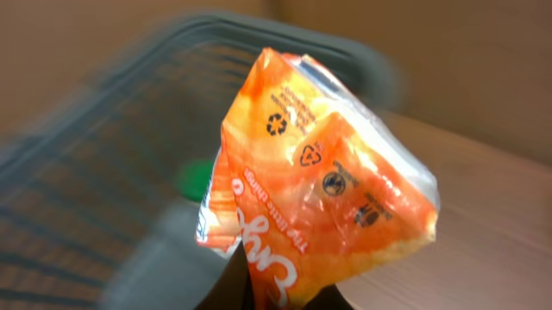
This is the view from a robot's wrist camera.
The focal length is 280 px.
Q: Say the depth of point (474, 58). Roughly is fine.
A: 44 cm
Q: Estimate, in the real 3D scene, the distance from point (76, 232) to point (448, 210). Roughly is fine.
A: 56 cm
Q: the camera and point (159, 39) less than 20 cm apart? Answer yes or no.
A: No
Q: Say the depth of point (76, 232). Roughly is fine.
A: 36 cm
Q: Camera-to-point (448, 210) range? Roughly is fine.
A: 46 cm
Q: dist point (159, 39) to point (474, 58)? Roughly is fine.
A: 49 cm
